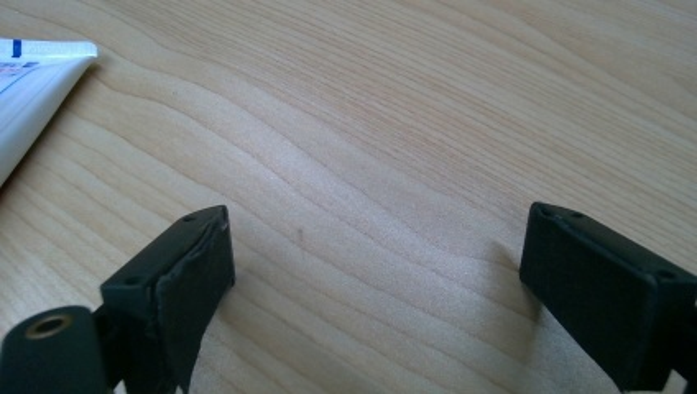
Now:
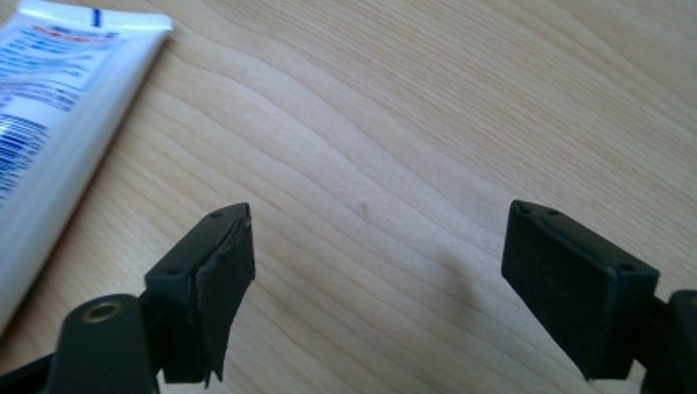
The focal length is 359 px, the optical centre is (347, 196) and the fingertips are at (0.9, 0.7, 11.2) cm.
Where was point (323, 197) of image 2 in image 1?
[252, 224]
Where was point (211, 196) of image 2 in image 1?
[123, 229]
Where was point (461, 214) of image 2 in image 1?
[414, 234]
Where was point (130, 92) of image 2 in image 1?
[41, 120]
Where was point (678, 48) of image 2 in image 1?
[639, 48]
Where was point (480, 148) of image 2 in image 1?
[435, 160]
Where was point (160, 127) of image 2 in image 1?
[74, 156]
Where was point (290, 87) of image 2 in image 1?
[223, 108]
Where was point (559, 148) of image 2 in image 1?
[524, 155]
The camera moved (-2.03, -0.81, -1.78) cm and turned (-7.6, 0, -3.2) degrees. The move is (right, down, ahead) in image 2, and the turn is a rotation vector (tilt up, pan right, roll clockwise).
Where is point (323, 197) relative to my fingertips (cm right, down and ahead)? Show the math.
In image 1: (252, 224)
Lens distortion: small
With the camera's turn undone = (252, 224) rotated by (7.6, 0, 3.2) degrees = (252, 171)
Shift in x = 252 - 323 = -71 px
Pixels from centre = 252 - 347 = -95 px
Depth = (focal length × move right - pixels from centre × move ahead) / shift = (359 × (-2.03) - (-95) × (-1.78)) / (-71) = (-728.77 - 169.1) / (-71) = -897.87 / (-71) = 12.6 cm
Right of the camera = (x - centre x) × depth / focal length = (323 - 347) × 12.6 / 359 = -0.8 cm
Down from the camera = (y - centre y) × depth / focal length = (197 - 196) × 12.6 / 359 = 0.0 cm
Offset = (right, down, depth) - fingertips = (-0.8, 0.0, 12.6) - (0.9, 0.7, 11.2) = (-1.7, -0.7, 1.4) cm
Between the fingers? maybe
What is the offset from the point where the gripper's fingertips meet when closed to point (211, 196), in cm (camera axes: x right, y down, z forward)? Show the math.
In image 1: (123, 229)
Lens distortion: small
With the camera's turn undone = (123, 229) rotated by (7.6, 0, 3.2) degrees = (123, 169)
Shift in x = 123 - 211 = -88 px
Pixels from centre = 123 - 347 = -224 px
Depth = (focal length × move right - pixels from centre × move ahead) / shift = (359 × (-2.03) - (-224) × (-1.78)) / (-88) = (-728.77 - 398.72) / (-88) = -1127.49 / (-88) = 12.8 cm
Right of the camera = (x - centre x) × depth / focal length = (211 - 347) × 12.8 / 359 = -4.8 cm
Down from the camera = (y - centre y) × depth / focal length = (196 - 196) × 12.8 / 359 = 0.0 cm
Offset = (right, down, depth) - fingertips = (-4.8, 0.0, 12.8) - (0.9, 0.7, 11.2) = (-5.7, -0.7, 1.6) cm
Between the fingers? no
